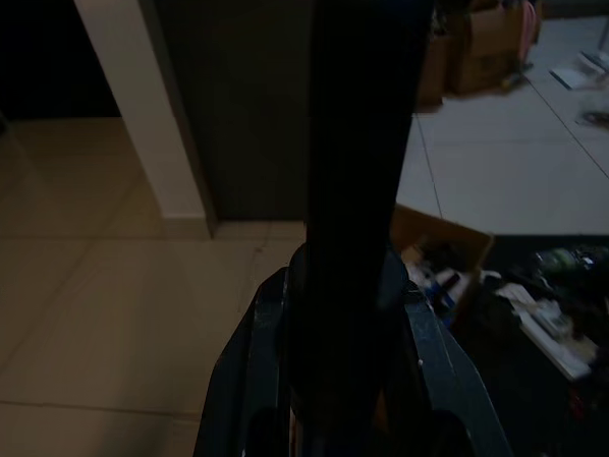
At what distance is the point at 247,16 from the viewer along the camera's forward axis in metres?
0.883

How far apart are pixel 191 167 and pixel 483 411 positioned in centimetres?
107.5

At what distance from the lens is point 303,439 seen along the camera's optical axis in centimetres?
9.9

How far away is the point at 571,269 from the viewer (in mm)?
953

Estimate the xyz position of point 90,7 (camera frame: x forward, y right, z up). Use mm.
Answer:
(842, -446, 460)

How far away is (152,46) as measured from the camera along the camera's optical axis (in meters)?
0.881

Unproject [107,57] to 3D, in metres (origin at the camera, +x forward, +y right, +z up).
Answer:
(0.899, -0.438, 0.380)

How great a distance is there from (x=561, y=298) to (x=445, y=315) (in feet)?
0.917

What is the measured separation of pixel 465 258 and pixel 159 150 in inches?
31.38

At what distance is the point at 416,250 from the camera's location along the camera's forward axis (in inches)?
36.82

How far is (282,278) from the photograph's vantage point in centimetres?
9.0

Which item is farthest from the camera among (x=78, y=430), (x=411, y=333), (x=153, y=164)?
(x=153, y=164)

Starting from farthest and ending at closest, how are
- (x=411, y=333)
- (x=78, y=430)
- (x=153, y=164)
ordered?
(x=153, y=164) > (x=78, y=430) > (x=411, y=333)

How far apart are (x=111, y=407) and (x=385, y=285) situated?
0.970 meters

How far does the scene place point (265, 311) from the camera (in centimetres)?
8.1

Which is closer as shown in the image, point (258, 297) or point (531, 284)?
point (258, 297)

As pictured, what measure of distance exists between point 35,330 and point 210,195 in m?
0.567

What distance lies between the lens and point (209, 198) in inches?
46.83

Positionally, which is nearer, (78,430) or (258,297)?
(258,297)

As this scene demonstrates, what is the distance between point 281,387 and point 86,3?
1.018 m

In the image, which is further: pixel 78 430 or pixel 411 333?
pixel 78 430

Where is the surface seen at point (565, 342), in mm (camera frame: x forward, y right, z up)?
(833, 539, -235)

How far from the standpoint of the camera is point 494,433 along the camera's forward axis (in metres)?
0.062
